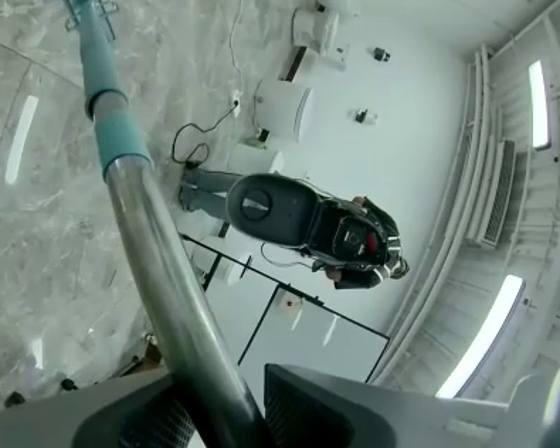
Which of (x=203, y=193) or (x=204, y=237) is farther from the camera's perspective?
(x=204, y=237)

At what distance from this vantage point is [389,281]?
2.634 meters

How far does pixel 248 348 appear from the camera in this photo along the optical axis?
1.287 metres

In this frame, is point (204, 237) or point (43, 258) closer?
point (43, 258)

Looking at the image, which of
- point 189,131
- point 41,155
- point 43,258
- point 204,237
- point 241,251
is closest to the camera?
point 41,155

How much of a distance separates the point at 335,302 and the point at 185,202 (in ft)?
7.172

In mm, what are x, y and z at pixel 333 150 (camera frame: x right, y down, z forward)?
(674, -903, 2699)

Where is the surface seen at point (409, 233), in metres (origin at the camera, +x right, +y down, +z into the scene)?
(1.639, 0.070, 2.650)

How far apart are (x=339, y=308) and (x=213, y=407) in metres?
2.881

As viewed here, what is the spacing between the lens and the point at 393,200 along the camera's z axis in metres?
2.669

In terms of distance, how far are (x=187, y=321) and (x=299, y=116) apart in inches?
84.37

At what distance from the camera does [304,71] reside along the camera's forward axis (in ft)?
9.030

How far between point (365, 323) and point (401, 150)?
2249 millimetres

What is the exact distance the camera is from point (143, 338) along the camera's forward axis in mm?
1464

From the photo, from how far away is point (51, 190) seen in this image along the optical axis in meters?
0.441

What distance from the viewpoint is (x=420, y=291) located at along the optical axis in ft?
7.871

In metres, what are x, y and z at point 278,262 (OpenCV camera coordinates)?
(-0.009, 0.481, 2.653)

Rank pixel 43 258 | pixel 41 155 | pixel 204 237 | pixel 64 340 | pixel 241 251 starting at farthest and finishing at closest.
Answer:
pixel 241 251 → pixel 204 237 → pixel 64 340 → pixel 43 258 → pixel 41 155

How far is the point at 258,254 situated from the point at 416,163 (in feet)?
7.662

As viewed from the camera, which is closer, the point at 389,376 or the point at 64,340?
the point at 64,340

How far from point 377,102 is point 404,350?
308.0cm

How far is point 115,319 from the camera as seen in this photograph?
98.6 cm

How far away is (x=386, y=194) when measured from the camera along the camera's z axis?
2.673 metres
